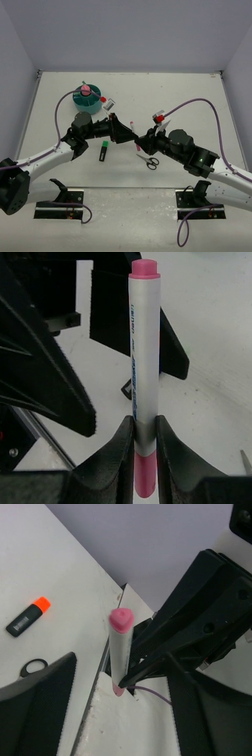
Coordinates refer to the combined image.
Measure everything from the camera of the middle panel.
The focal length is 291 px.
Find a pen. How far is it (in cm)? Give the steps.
Position in the image: (144, 347)
Edges: (131, 378), (158, 378)
Apparent size = 158 - 131 = 27 px
Actual size ≈ 1.2 cm
Distance from the camera = focal length * actual size / apparent size = 291 * 1.2 / 27 = 12.9 cm
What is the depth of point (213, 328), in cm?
40.7
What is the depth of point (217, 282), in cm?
43.3
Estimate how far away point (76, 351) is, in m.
0.490
